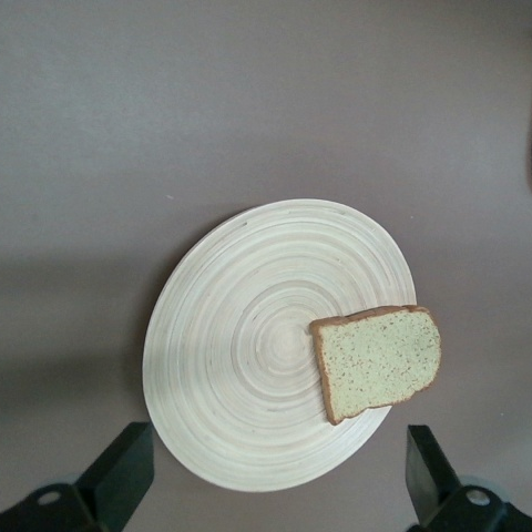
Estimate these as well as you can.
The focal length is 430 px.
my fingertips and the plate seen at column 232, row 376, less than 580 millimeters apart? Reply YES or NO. YES
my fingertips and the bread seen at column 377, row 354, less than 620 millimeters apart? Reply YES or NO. YES
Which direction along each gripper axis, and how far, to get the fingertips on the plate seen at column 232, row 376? left 65 millimeters; down 65 millimeters; forward 256 millimeters
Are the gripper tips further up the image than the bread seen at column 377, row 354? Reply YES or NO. NO
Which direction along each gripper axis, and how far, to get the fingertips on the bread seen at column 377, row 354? right 85 millimeters; down 56 millimeters; forward 303 millimeters
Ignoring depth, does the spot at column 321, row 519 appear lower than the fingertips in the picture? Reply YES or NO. YES
